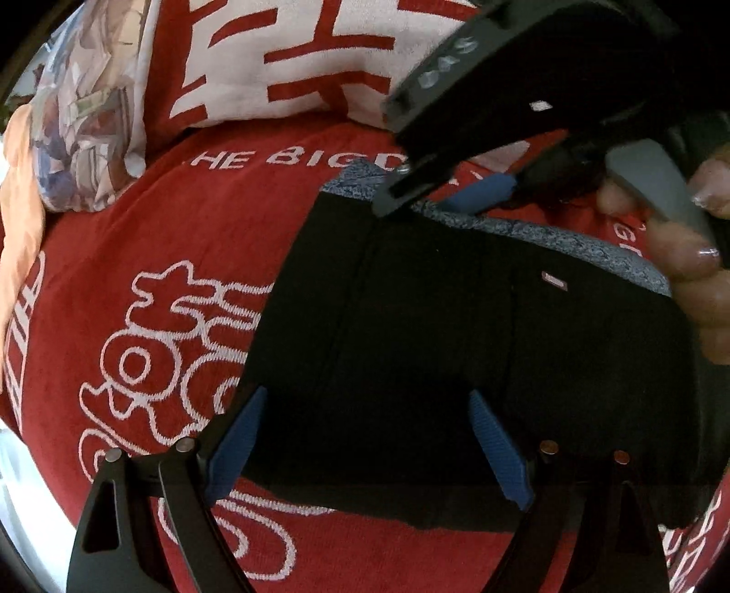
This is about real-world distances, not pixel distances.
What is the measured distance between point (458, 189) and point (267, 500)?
0.232 m

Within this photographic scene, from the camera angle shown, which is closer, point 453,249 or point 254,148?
point 453,249

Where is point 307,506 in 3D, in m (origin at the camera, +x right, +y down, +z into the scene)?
(-0.026, 0.086, 0.100)

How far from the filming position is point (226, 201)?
17.5 centimetres

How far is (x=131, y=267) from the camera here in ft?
0.488

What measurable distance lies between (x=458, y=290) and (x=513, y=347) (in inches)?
1.49

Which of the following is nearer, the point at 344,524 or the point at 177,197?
the point at 344,524

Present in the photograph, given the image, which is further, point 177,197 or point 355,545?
point 177,197

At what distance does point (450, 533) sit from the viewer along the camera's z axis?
0.098 meters

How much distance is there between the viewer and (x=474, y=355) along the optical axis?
11.6 centimetres

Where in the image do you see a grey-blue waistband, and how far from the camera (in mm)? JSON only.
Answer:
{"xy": [570, 236], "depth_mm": 148}

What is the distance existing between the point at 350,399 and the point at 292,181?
158mm

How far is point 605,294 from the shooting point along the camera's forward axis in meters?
0.129

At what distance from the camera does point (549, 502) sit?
48mm

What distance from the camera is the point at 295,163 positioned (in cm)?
19.6

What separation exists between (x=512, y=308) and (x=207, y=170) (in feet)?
0.828

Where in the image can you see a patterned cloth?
[87,118]

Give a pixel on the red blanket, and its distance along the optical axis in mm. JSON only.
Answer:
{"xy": [137, 255], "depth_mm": 153}

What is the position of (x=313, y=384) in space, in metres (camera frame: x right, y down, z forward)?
(-0.022, 0.030, 0.111)

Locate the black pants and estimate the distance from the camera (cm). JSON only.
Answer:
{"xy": [456, 346], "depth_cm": 11.7}

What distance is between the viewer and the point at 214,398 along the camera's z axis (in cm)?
11.6
